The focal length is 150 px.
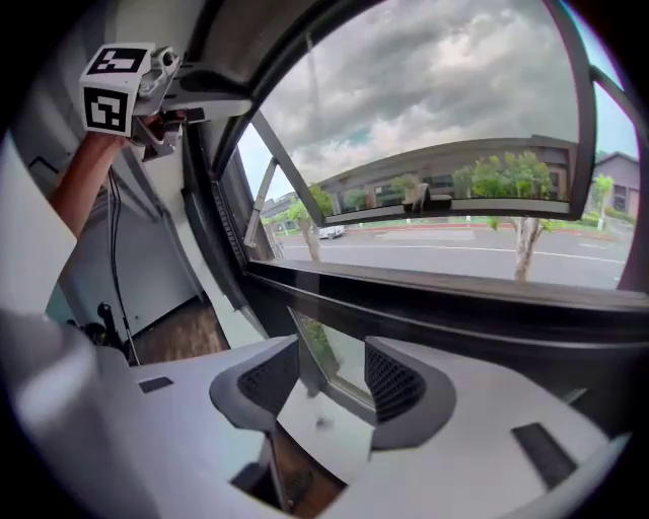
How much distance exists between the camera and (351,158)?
0.361 metres

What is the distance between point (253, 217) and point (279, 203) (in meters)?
0.113

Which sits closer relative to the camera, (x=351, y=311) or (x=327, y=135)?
(x=351, y=311)

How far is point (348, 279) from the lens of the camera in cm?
17.6

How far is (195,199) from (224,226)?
13.4 centimetres

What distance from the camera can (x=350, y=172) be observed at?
15.48 inches

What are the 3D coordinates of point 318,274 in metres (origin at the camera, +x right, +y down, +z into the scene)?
(-0.011, 0.015, 0.212)

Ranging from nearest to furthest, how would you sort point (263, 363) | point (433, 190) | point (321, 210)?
point (263, 363)
point (433, 190)
point (321, 210)

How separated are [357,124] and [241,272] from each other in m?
0.510

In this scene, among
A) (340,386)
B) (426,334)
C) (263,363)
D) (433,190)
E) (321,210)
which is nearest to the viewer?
(263,363)

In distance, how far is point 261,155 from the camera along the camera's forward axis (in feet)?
1.421

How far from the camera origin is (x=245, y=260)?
429 mm

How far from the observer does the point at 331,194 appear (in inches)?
18.90

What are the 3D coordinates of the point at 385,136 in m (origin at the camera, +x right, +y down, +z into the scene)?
(0.134, -0.291, 0.278)

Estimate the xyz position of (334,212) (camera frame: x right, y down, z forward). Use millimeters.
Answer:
(25, -181, 525)

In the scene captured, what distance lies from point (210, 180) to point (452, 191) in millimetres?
608

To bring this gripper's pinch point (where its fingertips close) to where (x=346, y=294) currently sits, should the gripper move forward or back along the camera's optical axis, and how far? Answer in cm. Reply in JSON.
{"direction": "forward", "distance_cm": 7.8}

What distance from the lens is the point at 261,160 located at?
0.438m

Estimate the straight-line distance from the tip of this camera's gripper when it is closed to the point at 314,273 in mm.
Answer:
119

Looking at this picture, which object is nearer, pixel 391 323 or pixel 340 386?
pixel 391 323

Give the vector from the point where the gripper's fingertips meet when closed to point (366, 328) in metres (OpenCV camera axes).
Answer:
(0.051, 0.020, 0.053)

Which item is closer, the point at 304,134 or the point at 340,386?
the point at 304,134

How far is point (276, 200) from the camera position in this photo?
1.614ft

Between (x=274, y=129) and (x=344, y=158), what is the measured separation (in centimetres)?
26.9

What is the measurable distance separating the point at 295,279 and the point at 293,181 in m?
0.402

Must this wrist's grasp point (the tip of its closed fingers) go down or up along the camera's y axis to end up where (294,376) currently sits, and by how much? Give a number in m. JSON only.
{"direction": "down", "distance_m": 0.032}

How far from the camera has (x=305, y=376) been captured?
0.688m
